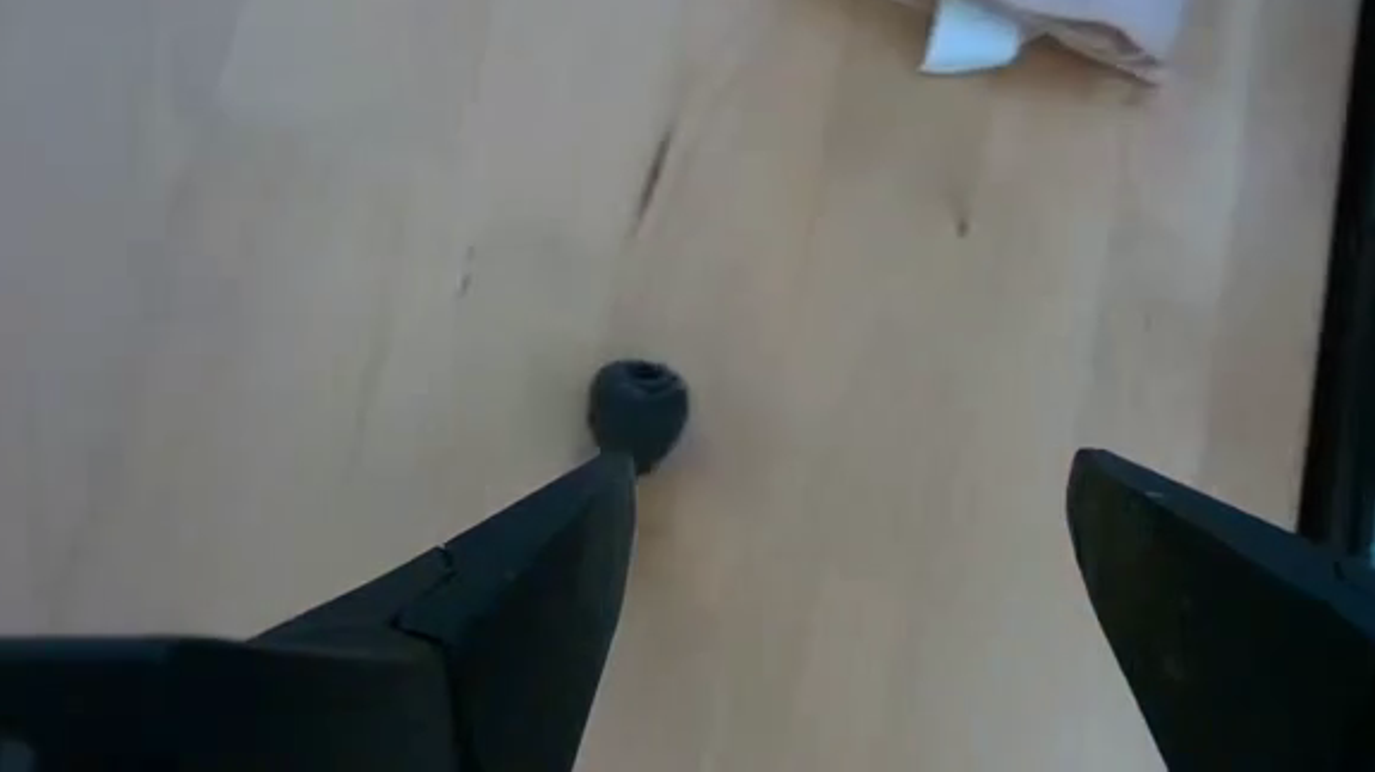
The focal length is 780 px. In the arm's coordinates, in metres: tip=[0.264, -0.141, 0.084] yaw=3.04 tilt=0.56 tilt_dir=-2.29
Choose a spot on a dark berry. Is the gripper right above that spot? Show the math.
Dark berry: pixel (634, 405)
Going straight down, the gripper lands at: (678, 458)
Error right in the picture ~ -0.013 m
Error up in the picture ~ 0.013 m
Picture right, in the arm's axes = (cos(yaw), sin(yaw)) = (cos(3.04), sin(3.04)) = (-0.995, 0.101)
Picture up, in the arm's axes = (-sin(yaw), cos(yaw)) = (-0.101, -0.995)
Move = error right * picture right + error up * picture up = -0.013 * (-0.995, 0.101) + 0.013 * (-0.101, -0.995) = (0.012, -0.014) m
Goal = tip + move = (0.264, -0.141) + (0.012, -0.014) = (0.276, -0.155) m
Length of the move = sqrt(0.012**2 + (-0.014)**2) = 0.018 m
Lined up (within 0.02 m)? 0.018 < 0.02, so yes
